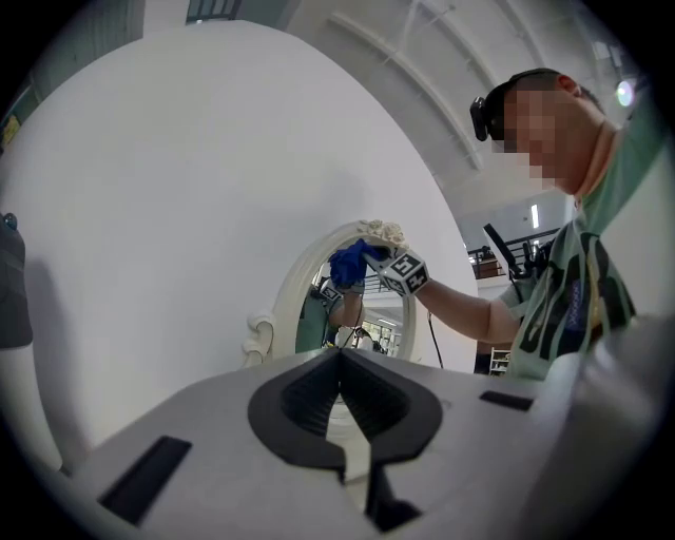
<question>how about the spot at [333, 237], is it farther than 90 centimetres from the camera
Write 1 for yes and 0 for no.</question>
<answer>0</answer>
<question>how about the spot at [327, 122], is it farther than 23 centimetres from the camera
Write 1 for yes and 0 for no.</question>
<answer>1</answer>
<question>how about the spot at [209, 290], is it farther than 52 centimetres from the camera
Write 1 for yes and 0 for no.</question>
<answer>0</answer>
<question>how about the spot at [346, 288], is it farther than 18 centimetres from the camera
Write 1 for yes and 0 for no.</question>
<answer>1</answer>
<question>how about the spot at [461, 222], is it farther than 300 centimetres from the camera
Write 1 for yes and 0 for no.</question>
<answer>1</answer>
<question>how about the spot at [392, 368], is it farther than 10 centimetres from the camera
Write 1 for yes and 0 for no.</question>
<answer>0</answer>
